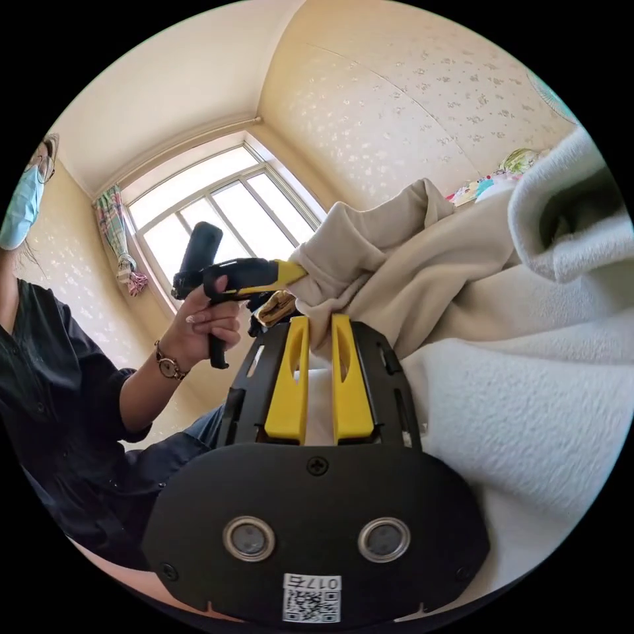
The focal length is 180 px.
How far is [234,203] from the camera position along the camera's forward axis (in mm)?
1960

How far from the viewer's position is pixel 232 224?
1.948 metres

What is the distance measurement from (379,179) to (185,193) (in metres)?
2.455

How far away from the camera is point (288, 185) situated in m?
2.169

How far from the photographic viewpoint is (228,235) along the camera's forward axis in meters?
1.916

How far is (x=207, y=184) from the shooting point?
1827mm

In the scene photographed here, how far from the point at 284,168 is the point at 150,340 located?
8.967ft

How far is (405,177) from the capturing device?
53.52 inches

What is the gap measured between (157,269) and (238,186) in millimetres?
1525

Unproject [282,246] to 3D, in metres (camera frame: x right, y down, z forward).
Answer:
(-0.408, -0.980, 2.175)

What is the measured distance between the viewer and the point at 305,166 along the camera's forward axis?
201.3 centimetres

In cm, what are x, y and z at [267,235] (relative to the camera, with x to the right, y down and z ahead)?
(-58.9, -110.9, 211.4)

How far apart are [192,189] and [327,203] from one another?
186.4 centimetres

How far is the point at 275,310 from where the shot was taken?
0.739 meters

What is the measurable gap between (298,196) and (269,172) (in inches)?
25.06

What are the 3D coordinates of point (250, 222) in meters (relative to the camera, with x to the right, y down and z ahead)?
(-0.808, -1.280, 2.035)

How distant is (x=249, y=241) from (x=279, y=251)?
1.305ft

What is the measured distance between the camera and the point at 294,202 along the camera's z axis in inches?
88.67
